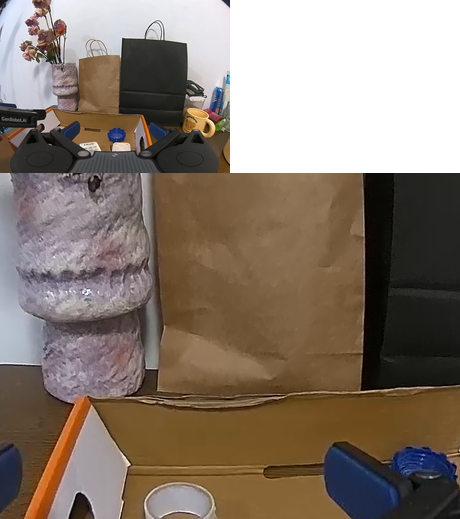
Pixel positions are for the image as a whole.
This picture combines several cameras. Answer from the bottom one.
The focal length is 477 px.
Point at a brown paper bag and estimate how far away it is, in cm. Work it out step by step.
Location: (259, 261)
Endpoints: (155, 220), (362, 214)
Span in the image = √((362 − 155)² + (220 − 214)²) = 207 px
Actual span ≈ 19.9 cm
Distance from the camera = focal length × actual span / span in the image = 477 × 19.9 / 207 = 45.9 cm
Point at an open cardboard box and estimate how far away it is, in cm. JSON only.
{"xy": [303, 433], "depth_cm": 33.7}
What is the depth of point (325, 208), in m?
0.41
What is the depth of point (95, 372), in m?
0.45
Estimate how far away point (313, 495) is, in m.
0.32
